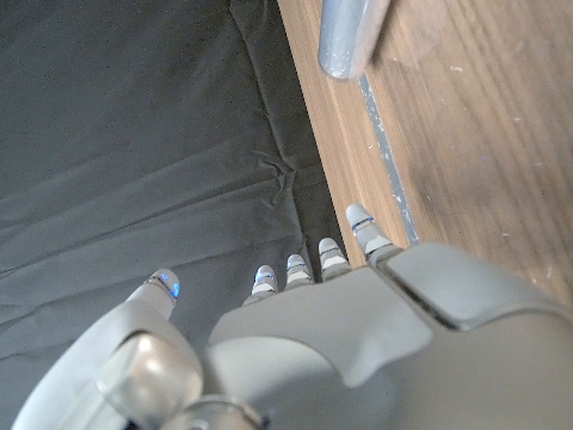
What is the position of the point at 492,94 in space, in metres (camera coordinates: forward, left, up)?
(0.139, -0.094, 0.051)

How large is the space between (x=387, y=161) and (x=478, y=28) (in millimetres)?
126

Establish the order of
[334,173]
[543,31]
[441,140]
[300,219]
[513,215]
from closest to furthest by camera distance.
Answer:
[543,31], [513,215], [441,140], [334,173], [300,219]

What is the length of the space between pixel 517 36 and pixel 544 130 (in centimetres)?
3.7

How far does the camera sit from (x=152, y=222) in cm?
50.7

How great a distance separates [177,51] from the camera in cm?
58.2

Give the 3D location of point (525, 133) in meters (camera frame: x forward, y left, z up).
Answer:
(0.128, -0.100, 0.032)

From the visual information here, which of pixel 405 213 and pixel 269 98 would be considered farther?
pixel 269 98

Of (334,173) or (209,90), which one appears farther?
(209,90)

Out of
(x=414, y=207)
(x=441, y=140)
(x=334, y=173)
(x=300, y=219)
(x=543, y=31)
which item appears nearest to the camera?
(x=543, y=31)

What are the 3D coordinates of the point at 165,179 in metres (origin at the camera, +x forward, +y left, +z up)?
(0.524, 0.253, 0.067)

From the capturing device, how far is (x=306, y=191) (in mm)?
516

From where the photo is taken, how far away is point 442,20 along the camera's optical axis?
0.516ft

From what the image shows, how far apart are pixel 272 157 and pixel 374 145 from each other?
0.277 m

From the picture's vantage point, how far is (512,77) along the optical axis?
0.420 ft

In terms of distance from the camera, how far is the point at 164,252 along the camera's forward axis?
1.620ft

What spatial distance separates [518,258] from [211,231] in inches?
17.25

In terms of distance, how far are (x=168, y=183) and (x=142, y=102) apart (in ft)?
0.634

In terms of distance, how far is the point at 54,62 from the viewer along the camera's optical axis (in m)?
0.601

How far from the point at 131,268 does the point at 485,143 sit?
0.546m

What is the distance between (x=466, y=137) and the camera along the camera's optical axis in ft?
0.526

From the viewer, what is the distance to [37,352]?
1.518 ft

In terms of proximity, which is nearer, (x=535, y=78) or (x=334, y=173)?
(x=535, y=78)
